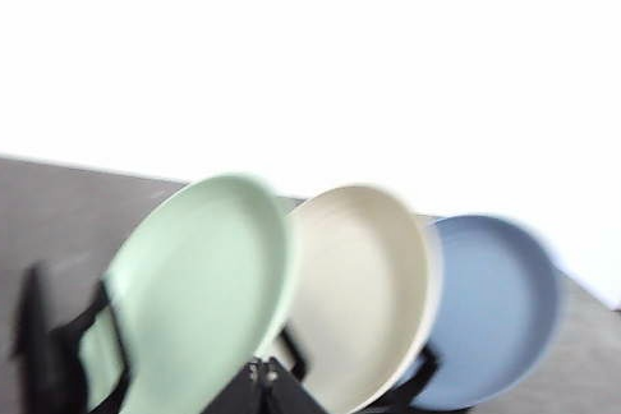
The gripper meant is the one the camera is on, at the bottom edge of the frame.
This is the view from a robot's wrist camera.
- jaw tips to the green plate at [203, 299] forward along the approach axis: 28.4 cm
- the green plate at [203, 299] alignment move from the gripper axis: 4.4 cm to the left; 10.5 cm down
